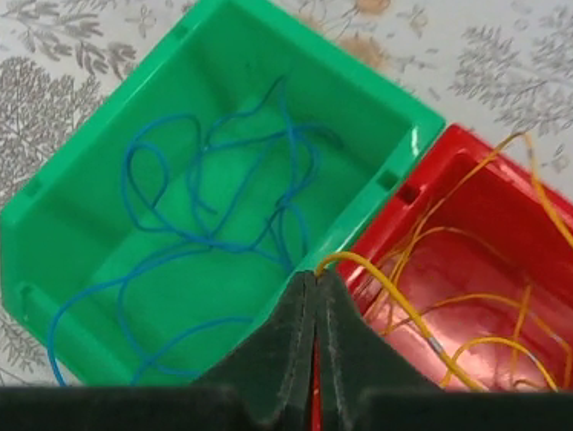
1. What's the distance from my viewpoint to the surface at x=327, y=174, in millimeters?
311
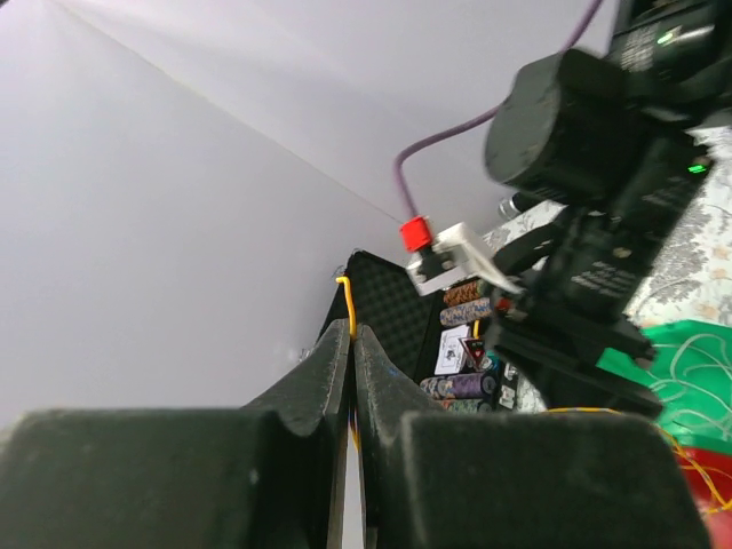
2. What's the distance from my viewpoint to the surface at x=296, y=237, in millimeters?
917
